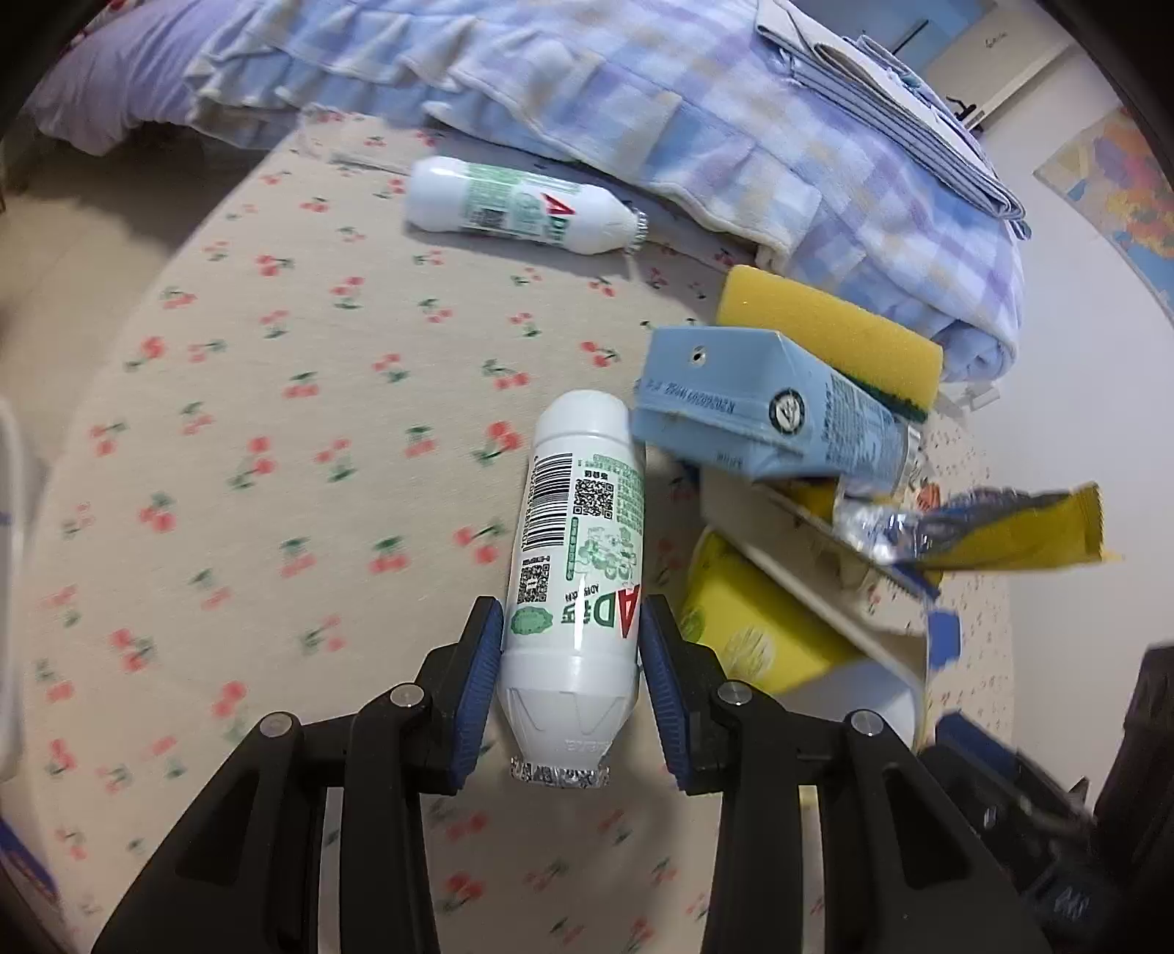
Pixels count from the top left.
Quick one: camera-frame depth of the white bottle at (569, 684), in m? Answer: 0.103 metres
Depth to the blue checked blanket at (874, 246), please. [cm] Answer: 19.2 centimetres
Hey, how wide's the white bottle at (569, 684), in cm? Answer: 3.7 centimetres
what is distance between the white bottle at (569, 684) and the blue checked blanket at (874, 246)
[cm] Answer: 27.7 centimetres
